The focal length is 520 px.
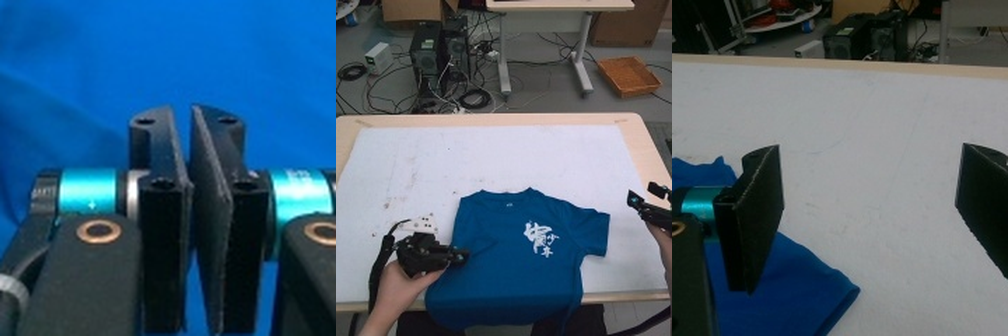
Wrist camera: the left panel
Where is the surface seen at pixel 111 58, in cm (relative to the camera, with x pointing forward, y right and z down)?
(17.5, -1.9, -3.7)

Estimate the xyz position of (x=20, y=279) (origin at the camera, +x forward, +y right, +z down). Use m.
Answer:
(0.072, -0.021, 0.016)

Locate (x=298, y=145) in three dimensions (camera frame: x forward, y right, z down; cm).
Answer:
(19.4, 4.7, -0.9)

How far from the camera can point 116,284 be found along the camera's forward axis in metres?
0.07

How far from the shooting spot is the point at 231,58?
202 millimetres

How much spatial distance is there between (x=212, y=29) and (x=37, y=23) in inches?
2.80

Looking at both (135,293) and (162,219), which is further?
(162,219)

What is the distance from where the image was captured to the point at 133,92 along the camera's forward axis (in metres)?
0.17

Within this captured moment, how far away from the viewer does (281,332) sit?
0.265ft

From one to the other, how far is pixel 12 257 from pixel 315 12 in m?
0.21

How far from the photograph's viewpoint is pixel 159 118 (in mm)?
119

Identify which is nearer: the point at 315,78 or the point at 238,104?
the point at 238,104

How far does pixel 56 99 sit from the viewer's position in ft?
0.49

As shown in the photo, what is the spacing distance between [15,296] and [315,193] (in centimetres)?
5.3

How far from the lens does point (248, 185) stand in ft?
0.29

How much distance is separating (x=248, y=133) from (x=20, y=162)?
0.277ft

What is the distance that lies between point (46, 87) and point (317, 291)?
0.368ft

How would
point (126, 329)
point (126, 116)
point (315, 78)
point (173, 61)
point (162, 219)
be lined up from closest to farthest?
point (126, 329) → point (162, 219) → point (126, 116) → point (173, 61) → point (315, 78)

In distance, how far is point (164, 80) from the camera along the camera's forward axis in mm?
181

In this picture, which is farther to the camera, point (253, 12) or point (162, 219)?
point (253, 12)

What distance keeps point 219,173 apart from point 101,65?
0.302ft

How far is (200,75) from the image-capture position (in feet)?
0.62

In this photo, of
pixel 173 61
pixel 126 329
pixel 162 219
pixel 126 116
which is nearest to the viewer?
pixel 126 329
